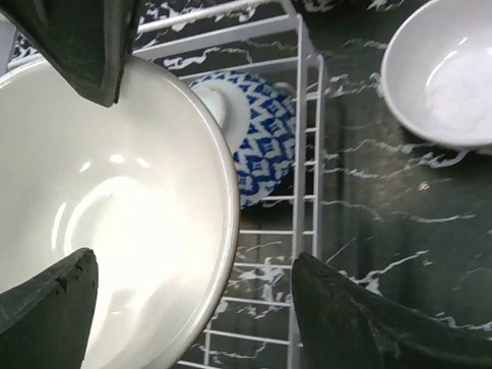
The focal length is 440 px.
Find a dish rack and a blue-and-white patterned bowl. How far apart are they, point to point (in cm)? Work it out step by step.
Dish rack: pixel (257, 241), depth ~ 38.2 cm
Blue-and-white patterned bowl: pixel (257, 109), depth ~ 31.0 cm
Offset in the image plane ~ 9.9 cm
Depth offset = 38.2 - 31.0 = 7.2 cm
Distance = sqrt(offset in the image plane**2 + depth offset**2) = sqrt(9.9**2 + 7.2**2) = 12.2 cm
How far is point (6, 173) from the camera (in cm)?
17.0
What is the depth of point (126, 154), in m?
0.172
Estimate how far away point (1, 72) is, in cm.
63.6
